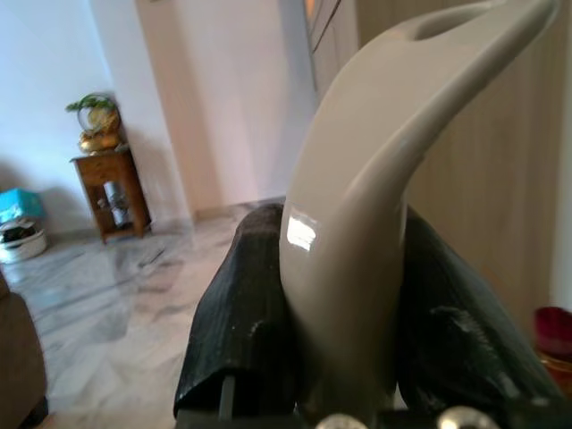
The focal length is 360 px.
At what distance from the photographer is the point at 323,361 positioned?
64 mm

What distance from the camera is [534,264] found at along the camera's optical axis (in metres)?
0.915

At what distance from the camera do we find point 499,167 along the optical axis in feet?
2.745

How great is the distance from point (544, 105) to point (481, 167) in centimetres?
18.0

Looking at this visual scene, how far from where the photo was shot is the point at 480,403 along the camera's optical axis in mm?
82

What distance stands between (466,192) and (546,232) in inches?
9.14

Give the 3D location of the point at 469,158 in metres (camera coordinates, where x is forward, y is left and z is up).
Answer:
(0.832, -0.419, 0.116)

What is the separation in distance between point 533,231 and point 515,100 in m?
0.323

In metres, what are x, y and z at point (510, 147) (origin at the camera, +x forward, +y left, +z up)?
(0.823, -0.508, 0.139)

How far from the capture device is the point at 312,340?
0.207ft

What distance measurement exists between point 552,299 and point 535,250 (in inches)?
6.15

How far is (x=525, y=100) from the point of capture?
0.797 m

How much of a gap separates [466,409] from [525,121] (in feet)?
2.977

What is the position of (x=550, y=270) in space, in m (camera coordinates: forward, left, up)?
(0.920, -0.667, -0.157)

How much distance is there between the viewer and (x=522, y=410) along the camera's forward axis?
75mm

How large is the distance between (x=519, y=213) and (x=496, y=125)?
0.224m

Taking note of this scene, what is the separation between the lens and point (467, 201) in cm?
86.3

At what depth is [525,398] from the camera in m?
0.075
